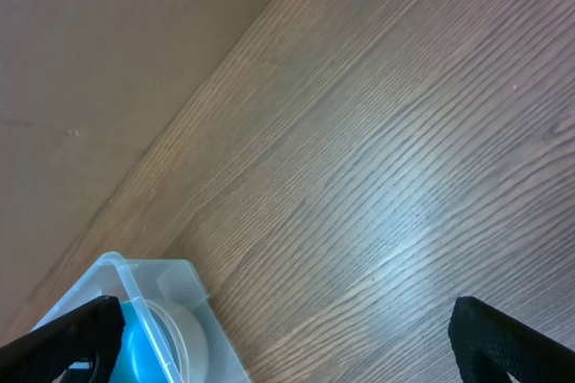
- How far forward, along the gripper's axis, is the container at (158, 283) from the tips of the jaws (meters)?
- 0.320 meters
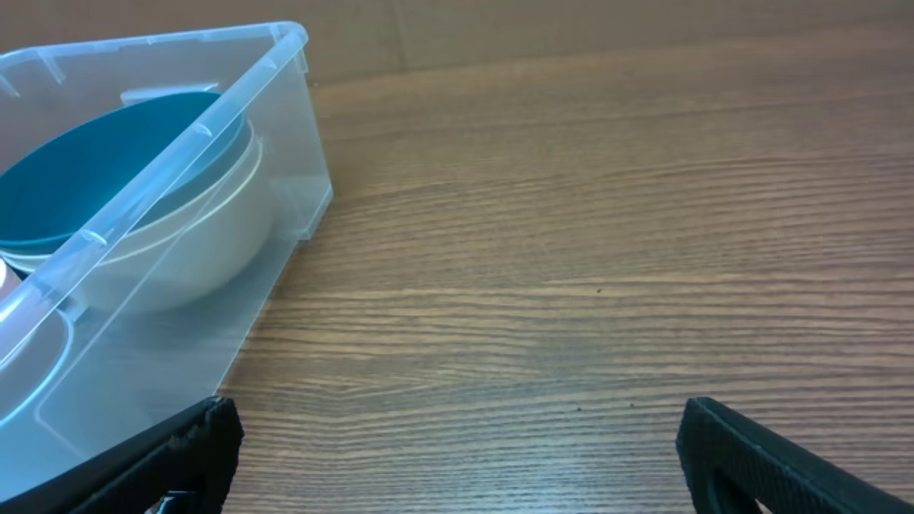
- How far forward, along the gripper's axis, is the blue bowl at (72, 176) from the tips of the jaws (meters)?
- 0.253 meters
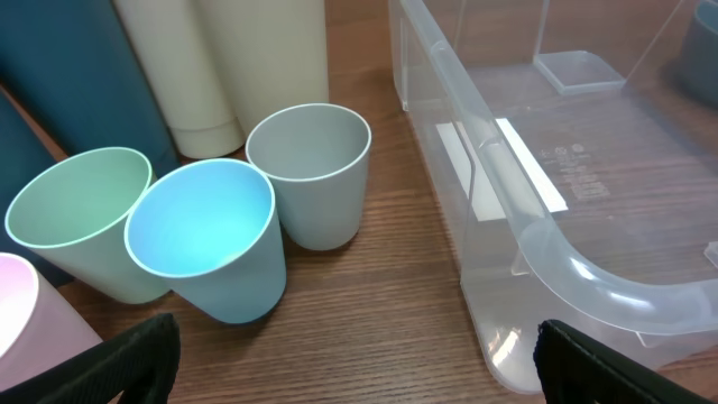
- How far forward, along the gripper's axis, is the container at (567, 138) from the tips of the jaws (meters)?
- 0.257 meters
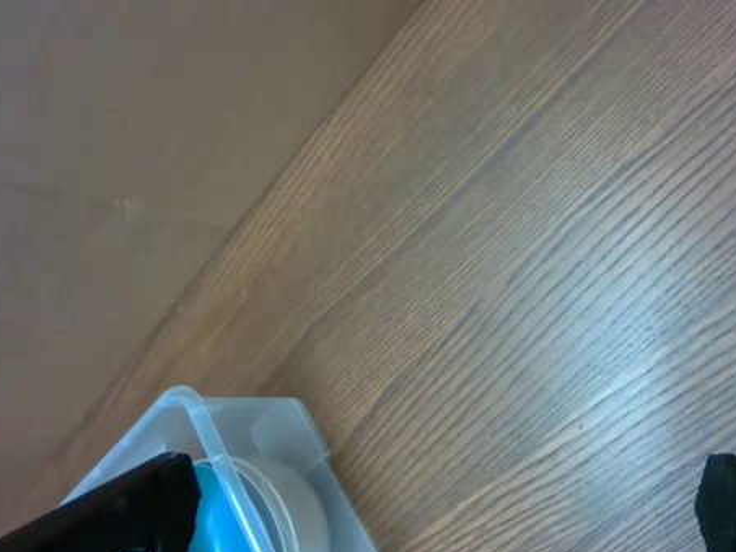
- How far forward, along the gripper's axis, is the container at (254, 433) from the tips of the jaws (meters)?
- 0.319 meters
